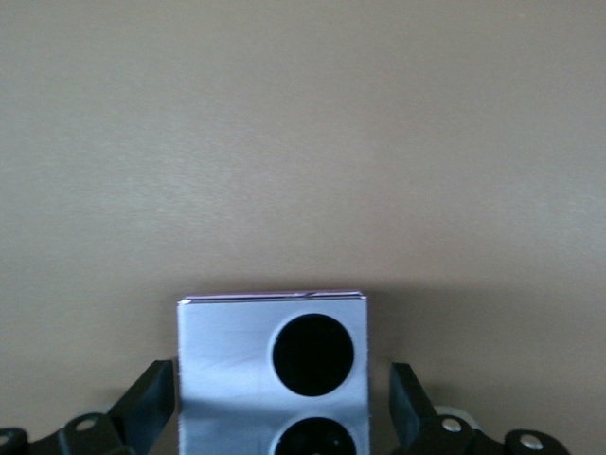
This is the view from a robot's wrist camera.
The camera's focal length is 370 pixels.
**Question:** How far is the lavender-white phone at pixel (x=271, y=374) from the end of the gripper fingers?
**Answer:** 1.4 in.

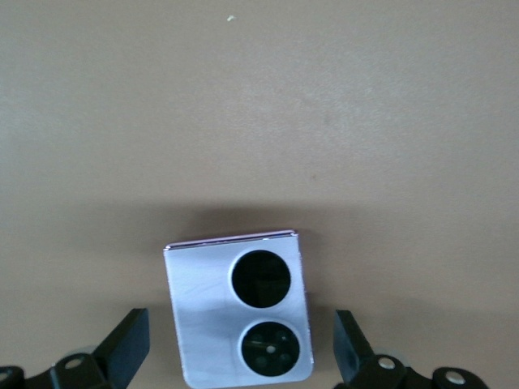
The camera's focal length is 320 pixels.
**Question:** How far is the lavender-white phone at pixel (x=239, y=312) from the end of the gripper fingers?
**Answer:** 0.3 in.

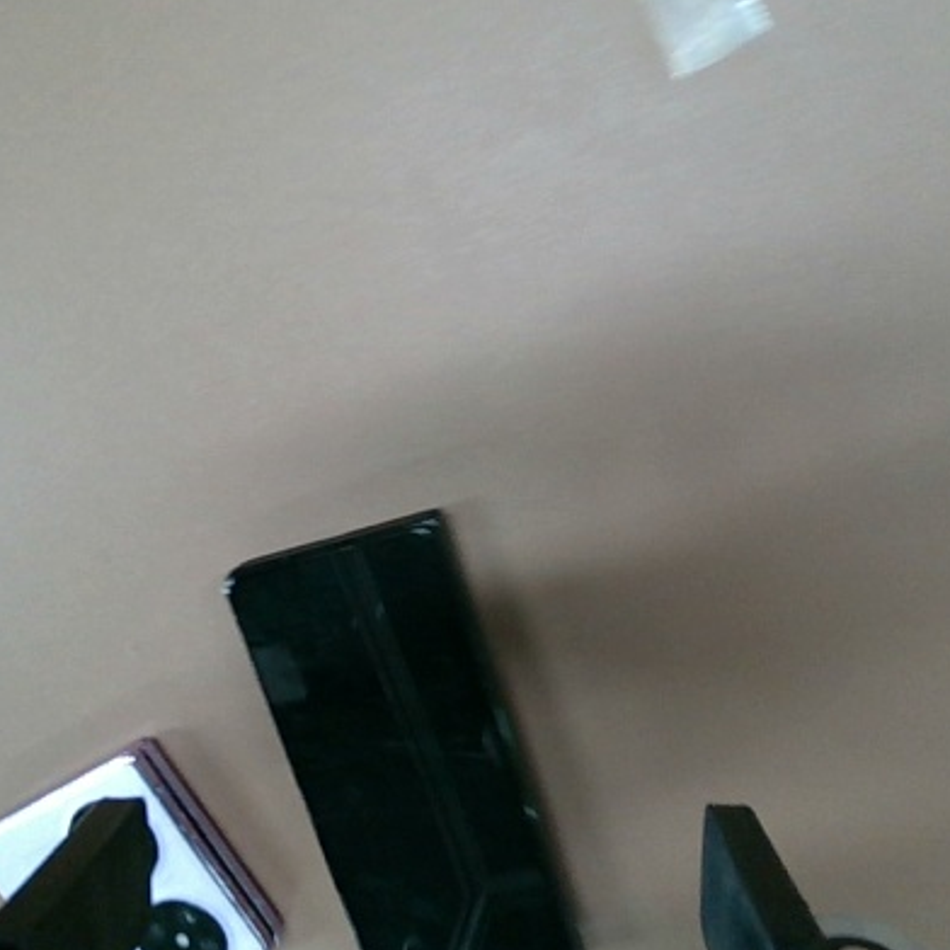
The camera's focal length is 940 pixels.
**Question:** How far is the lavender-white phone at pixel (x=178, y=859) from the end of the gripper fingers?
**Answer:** 6.9 in.

